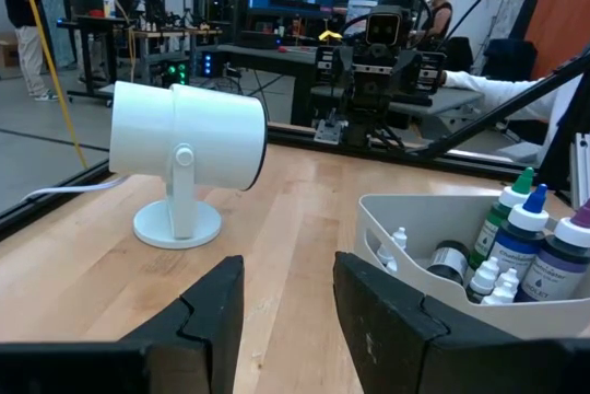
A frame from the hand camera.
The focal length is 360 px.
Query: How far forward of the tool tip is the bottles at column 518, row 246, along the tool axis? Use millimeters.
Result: 181 mm forward.
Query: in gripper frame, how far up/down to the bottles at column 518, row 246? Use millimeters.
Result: Move the gripper 88 mm down.
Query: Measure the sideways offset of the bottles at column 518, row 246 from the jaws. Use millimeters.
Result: 224 mm right, roughly.
